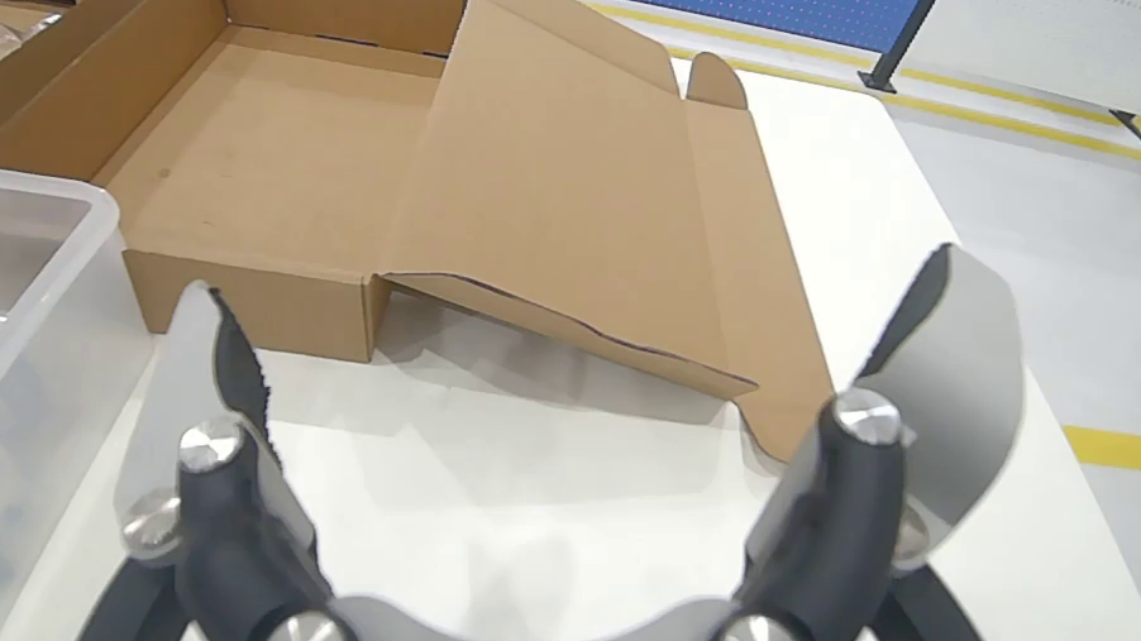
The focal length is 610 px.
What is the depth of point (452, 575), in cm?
25.7
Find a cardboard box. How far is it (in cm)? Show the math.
Position in the image: (285, 139)
Endpoints: (44, 91), (787, 243)
Span in pixels = √((787 - 44)² + (243 - 91)²) = 758 px
Actual span ≈ 48.2 cm
Depth = focal length × actual span / span in pixels = 610 × 48.2 / 758 = 38.8 cm
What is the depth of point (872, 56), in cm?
253.6
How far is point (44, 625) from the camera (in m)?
0.22
